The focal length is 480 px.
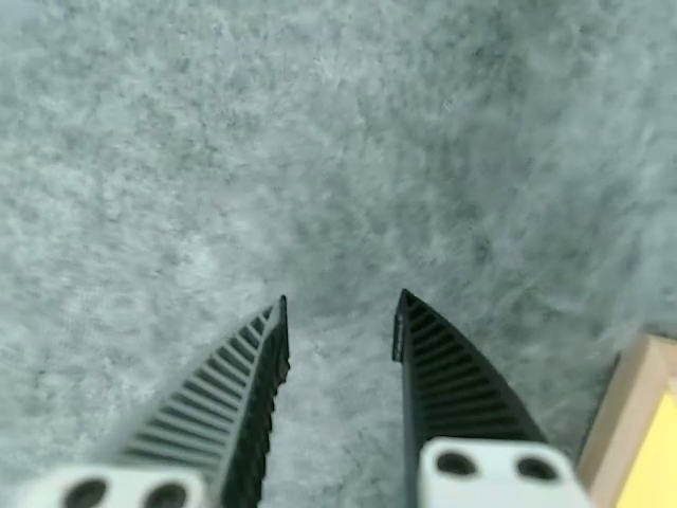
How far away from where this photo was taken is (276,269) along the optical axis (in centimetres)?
13.6

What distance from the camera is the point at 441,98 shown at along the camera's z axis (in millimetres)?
131

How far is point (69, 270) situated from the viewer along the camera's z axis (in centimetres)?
13.2

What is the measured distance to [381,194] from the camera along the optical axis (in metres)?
0.134

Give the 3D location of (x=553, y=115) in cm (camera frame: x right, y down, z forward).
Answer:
(6.1, -3.9, 13.4)

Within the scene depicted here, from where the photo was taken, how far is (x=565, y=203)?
0.139 m

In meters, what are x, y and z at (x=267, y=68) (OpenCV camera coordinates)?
(-0.018, -0.049, 0.126)

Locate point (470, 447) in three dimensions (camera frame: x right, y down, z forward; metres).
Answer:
(0.021, 0.030, 0.075)

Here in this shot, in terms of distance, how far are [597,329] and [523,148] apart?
6.1 cm

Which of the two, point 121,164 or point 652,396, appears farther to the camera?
point 652,396

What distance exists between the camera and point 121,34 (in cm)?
12.1

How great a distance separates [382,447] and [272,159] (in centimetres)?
9.3

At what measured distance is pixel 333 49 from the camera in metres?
0.127

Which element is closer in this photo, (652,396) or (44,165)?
(44,165)

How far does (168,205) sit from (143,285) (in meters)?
0.024

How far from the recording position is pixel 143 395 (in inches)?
5.53

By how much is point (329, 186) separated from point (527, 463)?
0.275 ft

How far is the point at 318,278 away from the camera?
137 mm

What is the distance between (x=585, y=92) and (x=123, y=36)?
12.5 centimetres

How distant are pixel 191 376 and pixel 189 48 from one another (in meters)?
0.083
